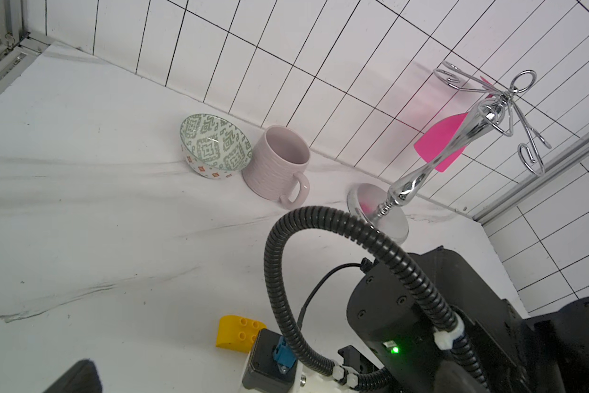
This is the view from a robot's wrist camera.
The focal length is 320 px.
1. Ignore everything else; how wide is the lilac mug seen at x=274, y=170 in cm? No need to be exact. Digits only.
10
